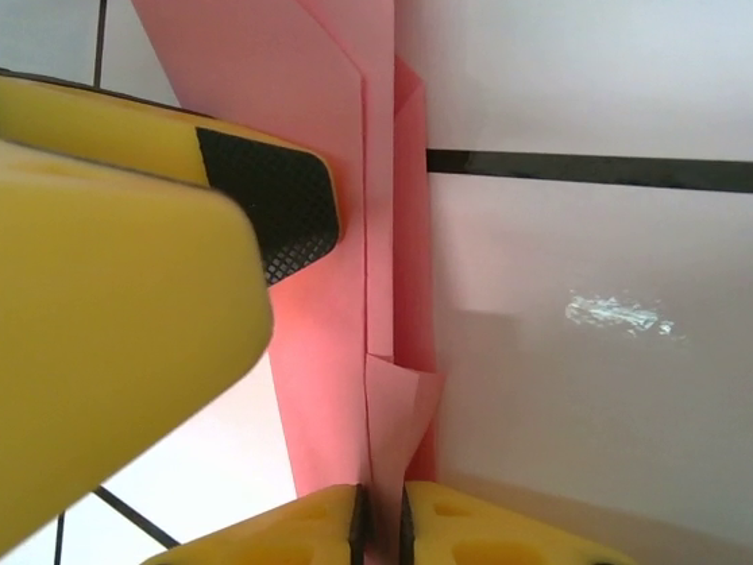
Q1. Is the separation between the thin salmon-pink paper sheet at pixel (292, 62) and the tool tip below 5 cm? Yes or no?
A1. No.

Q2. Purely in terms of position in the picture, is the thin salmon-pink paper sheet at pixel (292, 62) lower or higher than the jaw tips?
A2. Higher.

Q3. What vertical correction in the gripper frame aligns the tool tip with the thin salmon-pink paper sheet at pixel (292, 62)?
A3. 7.0 cm up.

